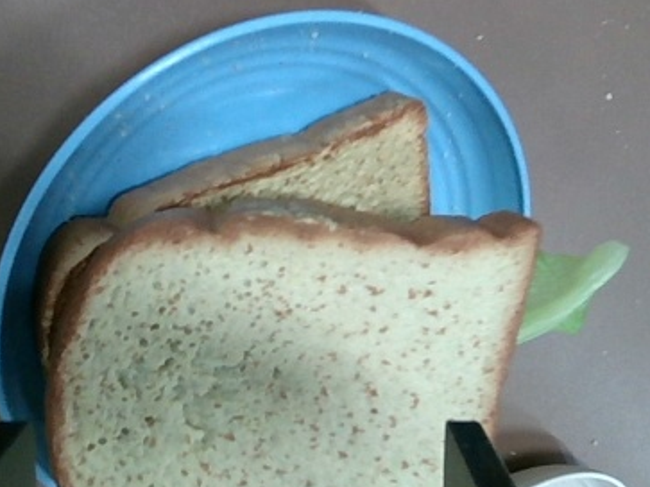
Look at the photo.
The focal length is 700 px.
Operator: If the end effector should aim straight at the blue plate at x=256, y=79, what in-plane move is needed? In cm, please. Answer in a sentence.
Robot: The offset is 0.1 centimeters right and 8.6 centimeters up.
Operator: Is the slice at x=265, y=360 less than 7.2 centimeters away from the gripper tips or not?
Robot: Yes
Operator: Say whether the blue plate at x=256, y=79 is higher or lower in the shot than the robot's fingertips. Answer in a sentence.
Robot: The blue plate at x=256, y=79 is higher in the shot.
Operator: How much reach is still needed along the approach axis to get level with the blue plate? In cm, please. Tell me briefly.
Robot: Still 6.5 centimeters.
